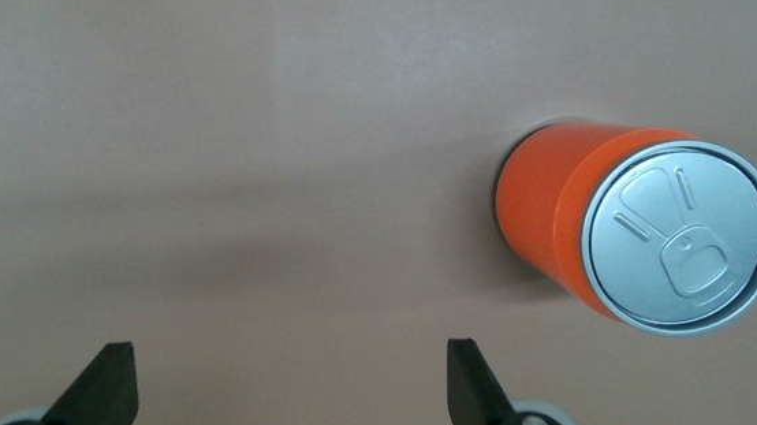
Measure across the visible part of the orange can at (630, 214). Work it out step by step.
True span ≈ 16.7 cm
Edge pixels: (621, 320), (638, 127)
Span in pixels = √((638 − 621)² + (320 − 127)²) = 194 px
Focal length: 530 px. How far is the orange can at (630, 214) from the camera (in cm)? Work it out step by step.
Distance from the camera = focal length × true span ÷ span in pixels = 530 × 16.7 ÷ 194 = 45.6 cm
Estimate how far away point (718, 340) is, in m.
0.653
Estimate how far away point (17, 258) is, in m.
0.647
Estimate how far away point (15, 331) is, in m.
0.657
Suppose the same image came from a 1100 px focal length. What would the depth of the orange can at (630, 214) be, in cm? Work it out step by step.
Distance from the camera = focal length × true span ÷ span in pixels = 1100 × 16.7 ÷ 194 = 94.7 cm
